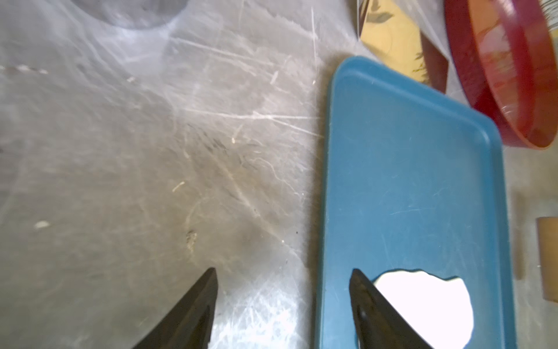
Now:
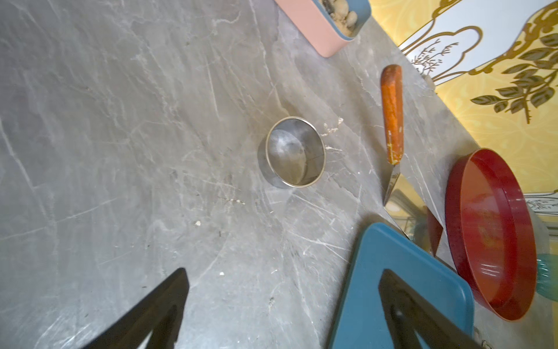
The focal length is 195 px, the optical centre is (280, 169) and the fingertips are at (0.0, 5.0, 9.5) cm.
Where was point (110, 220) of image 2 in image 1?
out of view
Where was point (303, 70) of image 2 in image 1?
out of view
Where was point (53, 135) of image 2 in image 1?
out of view
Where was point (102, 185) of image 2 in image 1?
out of view
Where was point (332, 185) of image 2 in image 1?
[257, 14]
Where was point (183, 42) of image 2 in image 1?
out of view
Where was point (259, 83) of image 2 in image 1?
out of view
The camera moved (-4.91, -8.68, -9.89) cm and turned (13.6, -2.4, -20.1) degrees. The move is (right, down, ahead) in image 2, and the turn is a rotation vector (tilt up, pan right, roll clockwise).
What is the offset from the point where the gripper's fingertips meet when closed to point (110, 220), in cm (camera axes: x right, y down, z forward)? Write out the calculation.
In image 1: out of view, so can't triangulate
Depth by eye ≈ 15.7 cm
Right of the camera ≈ -13.8 cm
Down from the camera ≈ 3.9 cm
Offset = (right, down, depth) − fingertips = (-13.8, 3.9, 15.7) − (0.0, 5.0, 9.5) = (-13.8, -1.1, 6.2) cm
Between the fingers? no
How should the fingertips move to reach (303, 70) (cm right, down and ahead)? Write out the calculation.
In image 1: out of view, so can't triangulate
Depth by eye ≈ 26.6 cm
Right of the camera ≈ 3.1 cm
Down from the camera ≈ -12.6 cm
Offset = (right, down, depth) − fingertips = (3.1, -12.6, 26.6) − (0.0, 5.0, 9.5) = (3.1, -17.6, 17.1) cm
Between the fingers? no
